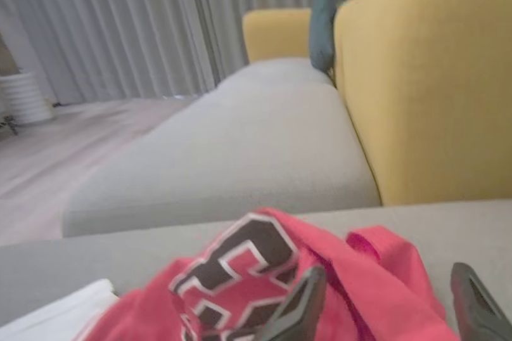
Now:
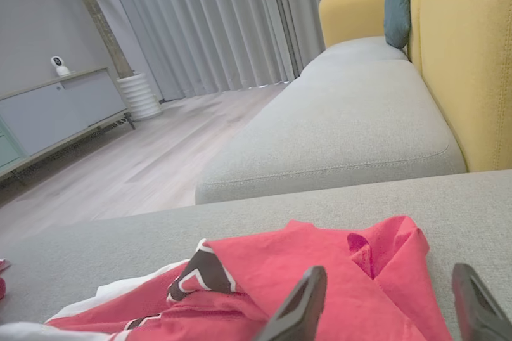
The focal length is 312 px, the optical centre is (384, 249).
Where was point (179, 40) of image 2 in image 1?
[81, 39]
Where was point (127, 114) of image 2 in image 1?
[8, 117]
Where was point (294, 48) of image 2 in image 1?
[216, 58]
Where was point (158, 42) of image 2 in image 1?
[54, 40]
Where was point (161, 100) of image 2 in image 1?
[55, 103]
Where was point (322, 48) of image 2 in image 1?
[245, 61]
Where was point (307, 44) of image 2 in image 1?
[230, 55]
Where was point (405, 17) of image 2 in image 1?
[328, 42]
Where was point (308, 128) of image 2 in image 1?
[207, 150]
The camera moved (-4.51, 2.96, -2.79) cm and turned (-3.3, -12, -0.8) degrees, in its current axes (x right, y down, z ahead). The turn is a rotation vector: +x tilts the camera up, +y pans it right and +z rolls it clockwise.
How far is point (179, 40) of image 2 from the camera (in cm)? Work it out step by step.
Same point in image 1: (81, 39)
Lens distortion: too large to triangulate
Estimated depth ≈ 313.2 cm
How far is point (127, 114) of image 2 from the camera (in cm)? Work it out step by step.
Same point in image 1: (8, 117)
Lens distortion: too large to triangulate
Estimated depth ≈ 255.2 cm
